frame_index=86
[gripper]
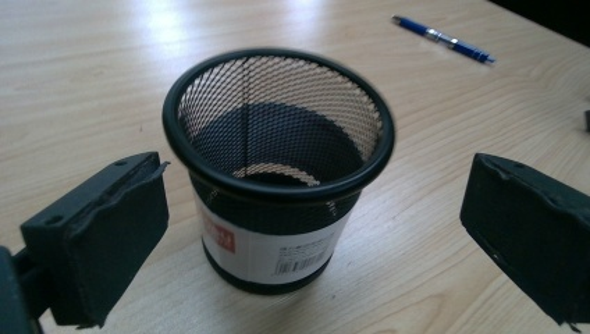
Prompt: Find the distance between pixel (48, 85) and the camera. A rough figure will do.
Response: 26 cm

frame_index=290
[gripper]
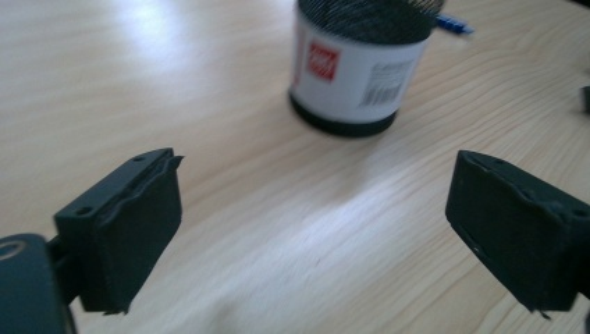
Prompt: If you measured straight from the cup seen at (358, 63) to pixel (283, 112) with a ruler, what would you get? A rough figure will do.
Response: 7 cm

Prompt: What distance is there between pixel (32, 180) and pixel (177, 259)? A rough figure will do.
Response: 10 cm

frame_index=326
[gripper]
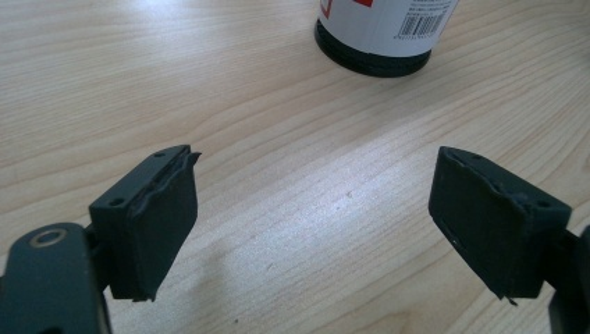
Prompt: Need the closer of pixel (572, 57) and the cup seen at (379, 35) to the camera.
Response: the cup seen at (379, 35)

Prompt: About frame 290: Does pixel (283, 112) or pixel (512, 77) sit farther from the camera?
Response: pixel (512, 77)

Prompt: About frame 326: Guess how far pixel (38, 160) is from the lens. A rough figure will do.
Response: 14 cm

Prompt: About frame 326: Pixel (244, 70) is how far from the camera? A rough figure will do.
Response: 19 cm

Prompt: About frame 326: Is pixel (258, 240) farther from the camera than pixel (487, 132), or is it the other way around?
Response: pixel (487, 132)

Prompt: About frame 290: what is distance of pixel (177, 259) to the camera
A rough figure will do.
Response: 15 cm

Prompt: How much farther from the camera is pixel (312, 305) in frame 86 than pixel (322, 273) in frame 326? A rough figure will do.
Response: 4 cm

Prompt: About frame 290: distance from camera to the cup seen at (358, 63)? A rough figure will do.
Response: 17 cm

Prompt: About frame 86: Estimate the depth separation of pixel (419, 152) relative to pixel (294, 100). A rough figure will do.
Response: 9 cm

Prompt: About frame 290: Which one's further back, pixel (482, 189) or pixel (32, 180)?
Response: pixel (32, 180)

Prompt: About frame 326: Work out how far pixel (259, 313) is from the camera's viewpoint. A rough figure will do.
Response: 12 cm

